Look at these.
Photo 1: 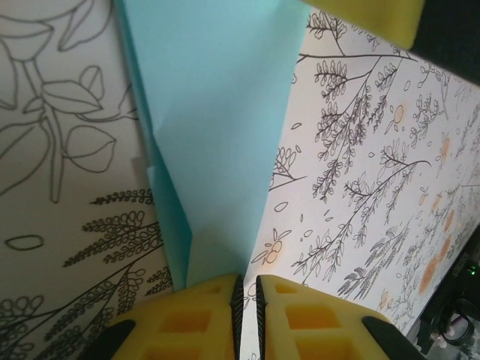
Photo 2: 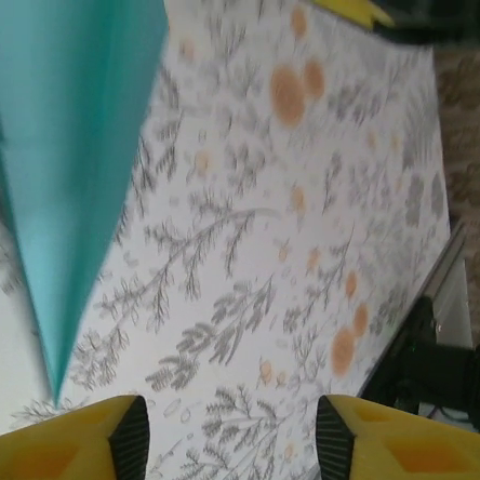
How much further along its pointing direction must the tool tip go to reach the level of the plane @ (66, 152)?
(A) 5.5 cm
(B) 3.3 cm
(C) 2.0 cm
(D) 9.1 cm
(D)
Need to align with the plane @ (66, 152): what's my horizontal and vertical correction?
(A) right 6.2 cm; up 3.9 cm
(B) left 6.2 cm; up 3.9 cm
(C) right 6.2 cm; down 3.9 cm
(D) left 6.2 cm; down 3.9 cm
(B)
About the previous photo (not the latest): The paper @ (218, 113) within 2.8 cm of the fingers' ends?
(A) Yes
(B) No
(B)
